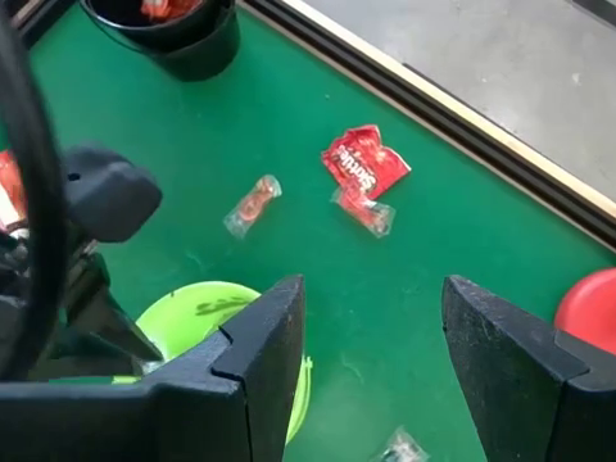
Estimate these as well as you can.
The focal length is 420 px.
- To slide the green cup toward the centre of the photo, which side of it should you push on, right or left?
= left
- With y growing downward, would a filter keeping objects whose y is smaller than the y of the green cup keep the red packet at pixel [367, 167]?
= yes
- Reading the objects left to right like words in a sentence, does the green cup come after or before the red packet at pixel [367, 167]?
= before
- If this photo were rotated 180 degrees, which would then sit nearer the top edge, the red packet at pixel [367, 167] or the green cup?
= the green cup
